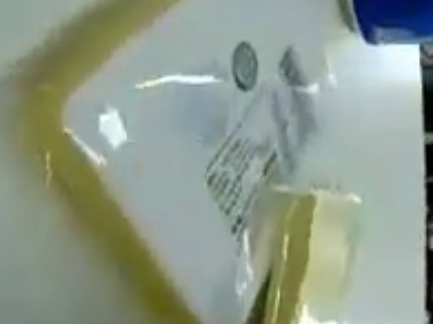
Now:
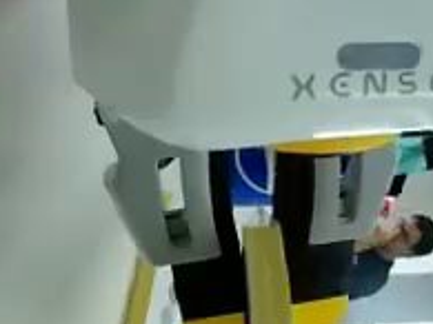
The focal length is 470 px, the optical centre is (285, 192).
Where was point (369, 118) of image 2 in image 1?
moved
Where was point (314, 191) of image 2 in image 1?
moved
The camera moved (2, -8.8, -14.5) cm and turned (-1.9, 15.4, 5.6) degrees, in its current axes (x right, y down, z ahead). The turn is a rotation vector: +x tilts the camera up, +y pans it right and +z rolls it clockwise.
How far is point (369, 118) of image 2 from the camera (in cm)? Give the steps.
In image 1: it moved, so can't triangulate
Depth ~ 5.9 cm
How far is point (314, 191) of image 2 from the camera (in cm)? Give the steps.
In image 1: it moved, so can't triangulate
Depth ~ 13.1 cm
